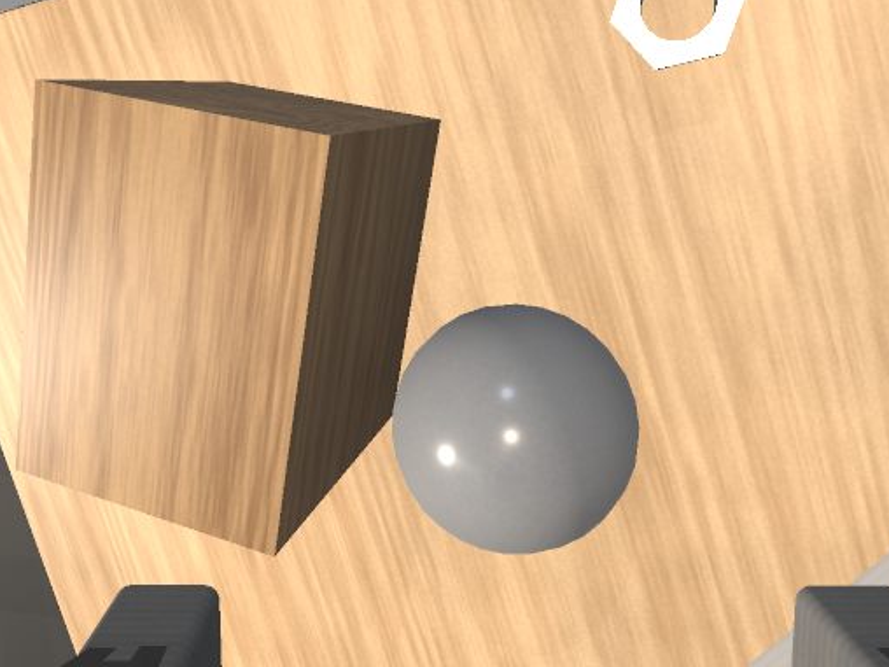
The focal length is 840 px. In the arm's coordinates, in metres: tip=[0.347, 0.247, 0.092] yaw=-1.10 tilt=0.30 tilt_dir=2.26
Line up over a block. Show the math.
Block: pixel (214, 294)
Where the gripper would land: (554, 473)
Offset right in the picture ~ -0.047 m
Offset up in the picture ~ 0.029 m
Picture right, in the arm's axes = (cos(yaw), sin(yaw)) = (cos(-1.10), sin(-1.10)) = (0.454, -0.891)
Picture up, in the arm's axes = (-sin(yaw), cos(yaw)) = (0.891, 0.454)
Move = offset right * picture right + offset up * picture up = -0.047 * (0.454, -0.891) + 0.029 * (0.891, 0.454) = (0.005, 0.055) m
Target = tip + move = (0.347, 0.247) + (0.005, 0.055) = (0.352, 0.302) m
Distance to move = sqrt(0.005**2 + 0.055**2) = 0.055 m
Lined up already (within 0.02 m)? 0.055 >= 0.02, so no
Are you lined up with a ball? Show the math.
Ball: pixel (515, 429)
Where the gripper would land: (554, 473)
Offset right in the picture ~ -0.006 m
Offset up in the picture ~ 0.006 m
Picture right, in the arm's axes = (cos(yaw), sin(yaw)) = (cos(-1.10), sin(-1.10)) = (0.454, -0.891)
Picture up, in the arm's axes = (-sin(yaw), cos(yaw)) = (0.891, 0.454)
Move = offset right * picture right + offset up * picture up = -0.006 * (0.454, -0.891) + 0.006 * (0.891, 0.454) = (0.003, 0.008) m
Target = tip + move = (0.347, 0.247) + (0.003, 0.008) = (0.350, 0.255) m
Distance to move = sqrt(0.003**2 + 0.008**2) = 0.009 m
Lined up (within 0.02 m)? 0.009 < 0.02, so yes
